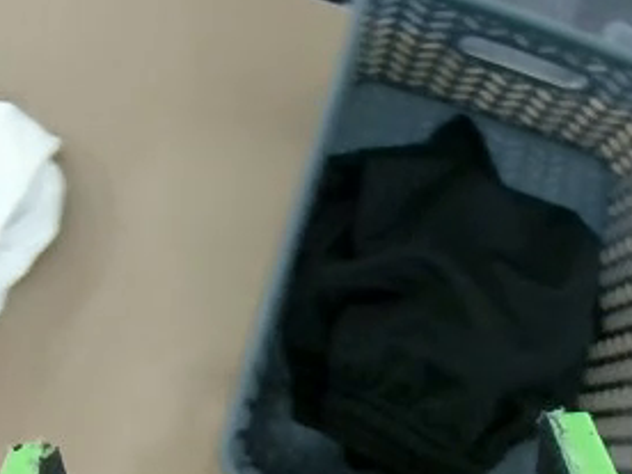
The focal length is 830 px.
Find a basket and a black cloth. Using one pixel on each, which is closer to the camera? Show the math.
Basket: at (594, 133), depth ≈ 55.7 cm
Black cloth: at (440, 305), depth ≈ 40.4 cm
Compare the depths: 40.4 < 55.7
Closer to the camera: black cloth
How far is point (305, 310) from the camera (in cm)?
42.8
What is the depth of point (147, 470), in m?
0.497
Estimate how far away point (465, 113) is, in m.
0.579
